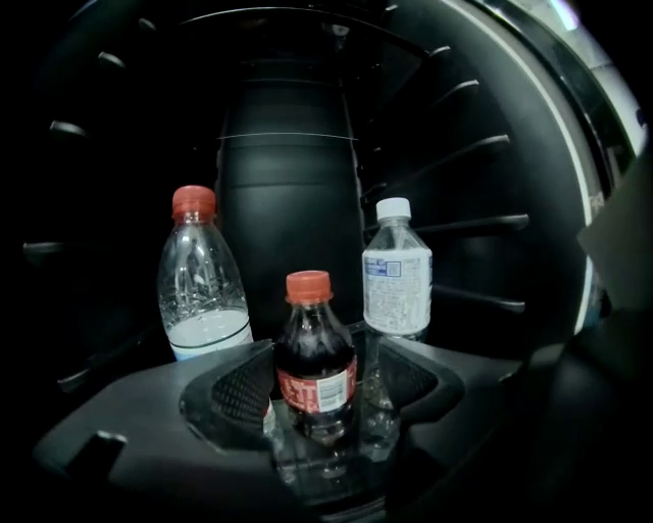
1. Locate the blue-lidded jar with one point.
not visible
2. Compute the depth of the surface at (412, 292) in camera coordinates. In cm, please.
12.2 centimeters
3. Where in the image do you see the dark soda bottle, and how far from the camera (in cm)?
(317, 362), 8.5 centimeters
4. What is the Euclidean distance between the surface at (211, 220) and the surface at (313, 147), in cm?
28.2 centimeters
